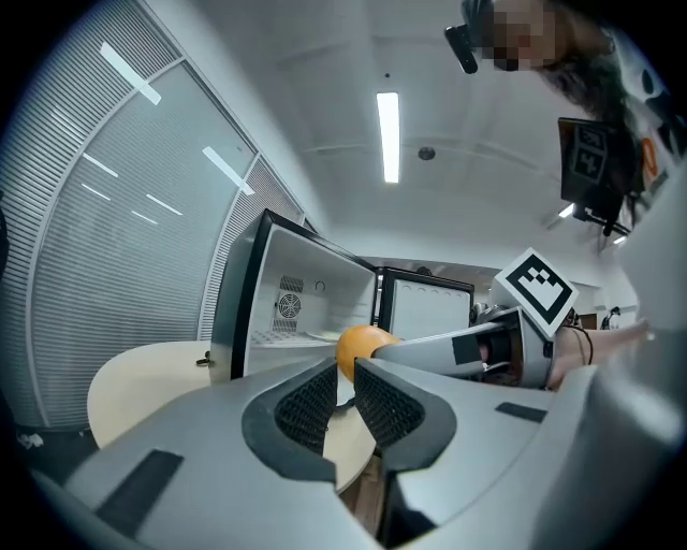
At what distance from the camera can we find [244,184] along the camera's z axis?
1180mm

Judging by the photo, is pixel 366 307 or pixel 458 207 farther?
pixel 458 207

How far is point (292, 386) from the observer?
0.223ft

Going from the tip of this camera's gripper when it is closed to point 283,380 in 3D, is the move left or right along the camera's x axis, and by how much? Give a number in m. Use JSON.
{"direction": "left", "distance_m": 0.039}

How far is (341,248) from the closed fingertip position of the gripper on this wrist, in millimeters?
332

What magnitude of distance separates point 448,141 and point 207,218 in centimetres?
275.7

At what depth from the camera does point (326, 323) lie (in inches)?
23.95

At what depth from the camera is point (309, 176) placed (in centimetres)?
220.8

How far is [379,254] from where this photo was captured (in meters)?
2.617

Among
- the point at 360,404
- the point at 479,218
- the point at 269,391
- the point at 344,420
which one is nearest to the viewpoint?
the point at 269,391

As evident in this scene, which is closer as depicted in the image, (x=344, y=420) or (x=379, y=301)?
(x=344, y=420)

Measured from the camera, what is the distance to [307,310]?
0.564m

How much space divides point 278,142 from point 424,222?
2.442m

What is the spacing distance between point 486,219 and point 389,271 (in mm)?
3075

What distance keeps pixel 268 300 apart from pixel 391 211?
2781 mm

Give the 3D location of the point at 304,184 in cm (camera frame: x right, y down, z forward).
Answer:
(-57.6, -131.1, 209.9)

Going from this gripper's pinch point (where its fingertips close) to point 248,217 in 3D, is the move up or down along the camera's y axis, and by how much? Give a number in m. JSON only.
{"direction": "up", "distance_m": 0.581}

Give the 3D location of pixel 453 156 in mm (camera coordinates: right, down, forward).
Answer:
(1572, -1732, 1764)

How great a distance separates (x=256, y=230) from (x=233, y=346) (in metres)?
0.203

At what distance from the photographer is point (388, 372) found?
0.079 metres

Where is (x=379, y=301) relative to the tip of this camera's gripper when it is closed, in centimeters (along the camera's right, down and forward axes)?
(10.9, 3.3, 42.5)

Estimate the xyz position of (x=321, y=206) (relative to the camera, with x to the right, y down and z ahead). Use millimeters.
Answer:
(-399, -1190, 2646)

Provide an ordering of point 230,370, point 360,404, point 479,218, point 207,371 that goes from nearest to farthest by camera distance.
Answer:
point 360,404 < point 230,370 < point 207,371 < point 479,218

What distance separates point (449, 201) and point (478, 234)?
778 mm

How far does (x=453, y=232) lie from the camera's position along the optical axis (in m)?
2.360

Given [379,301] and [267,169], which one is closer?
[379,301]

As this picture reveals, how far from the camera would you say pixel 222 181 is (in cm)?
97.8
